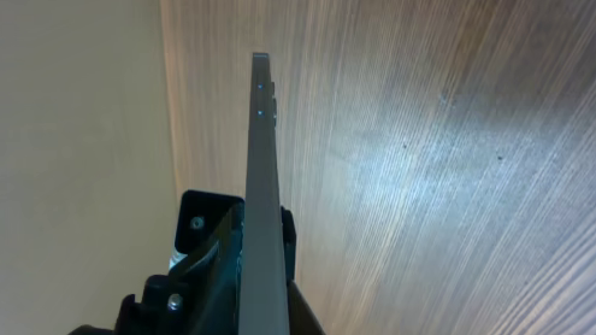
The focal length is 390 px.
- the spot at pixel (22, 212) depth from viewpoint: 0.468 m
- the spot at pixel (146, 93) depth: 0.551 m
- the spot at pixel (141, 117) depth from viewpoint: 0.564 m
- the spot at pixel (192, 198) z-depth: 0.251 m
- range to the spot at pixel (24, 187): 0.457 m
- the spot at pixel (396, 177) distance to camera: 0.408 m
